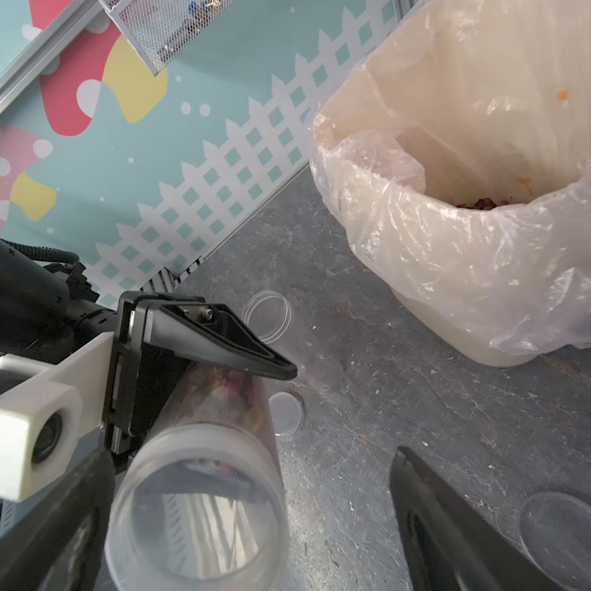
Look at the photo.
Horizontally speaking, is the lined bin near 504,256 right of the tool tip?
Yes.
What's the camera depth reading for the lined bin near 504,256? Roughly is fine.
0.17 metres.
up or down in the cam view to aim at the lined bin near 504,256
Up.
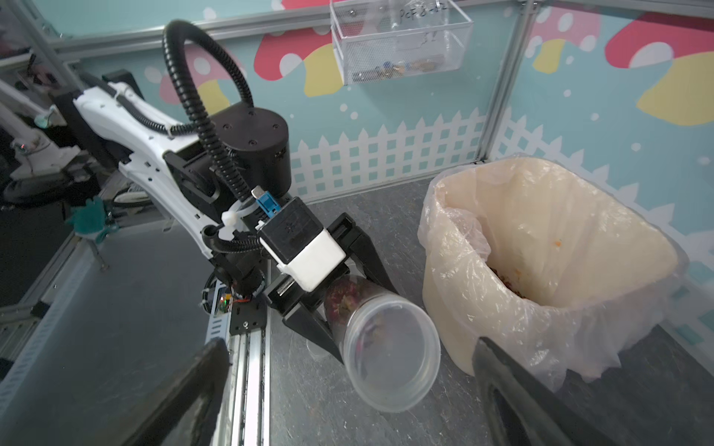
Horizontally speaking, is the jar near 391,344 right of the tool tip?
Yes.
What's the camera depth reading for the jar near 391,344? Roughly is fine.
0.14 metres.
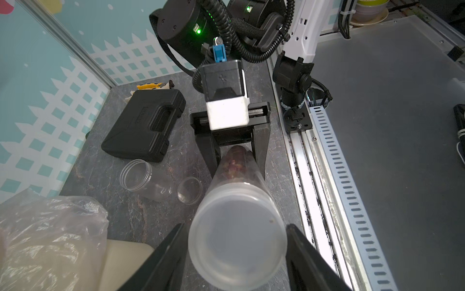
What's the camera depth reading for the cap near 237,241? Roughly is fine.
0.09 metres.
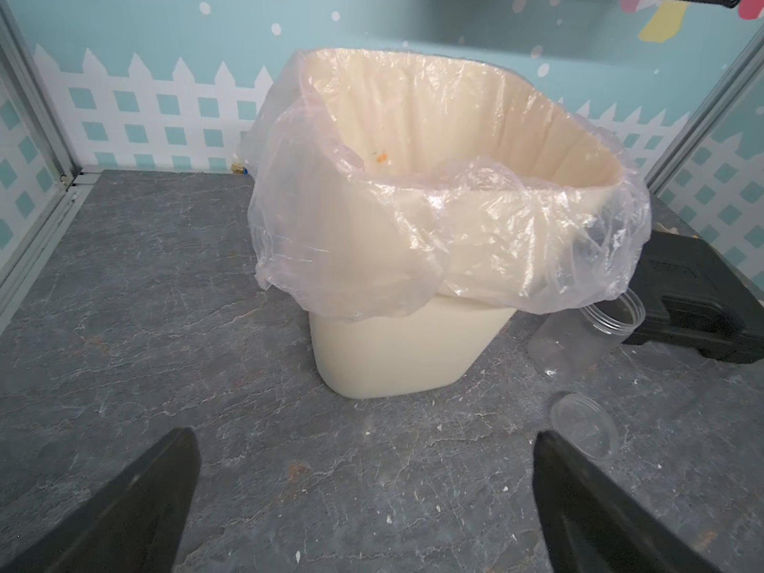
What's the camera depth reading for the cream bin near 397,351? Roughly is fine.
0.29 metres.
